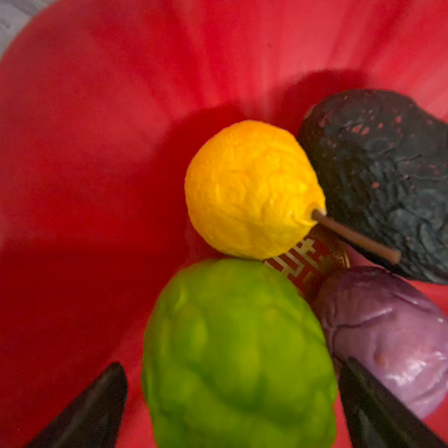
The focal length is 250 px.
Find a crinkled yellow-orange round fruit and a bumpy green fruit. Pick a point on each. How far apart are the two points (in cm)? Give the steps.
Crinkled yellow-orange round fruit: pixel (253, 190), depth: about 8.0 cm
Bumpy green fruit: pixel (240, 381), depth: about 6.5 cm
Gap in the image plane: about 4.9 cm
Depth gap = 8.0 - 6.5 = 1.5 cm
Distance = sqrt(gap in the image plane^2 + depth gap^2) = sqrt(4.9^2 + 1.5^2) = 5.1 cm
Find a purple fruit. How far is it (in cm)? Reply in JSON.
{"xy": [385, 325], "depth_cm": 9.0}
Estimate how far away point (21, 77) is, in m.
0.069
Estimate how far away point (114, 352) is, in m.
0.106
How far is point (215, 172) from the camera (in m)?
0.085
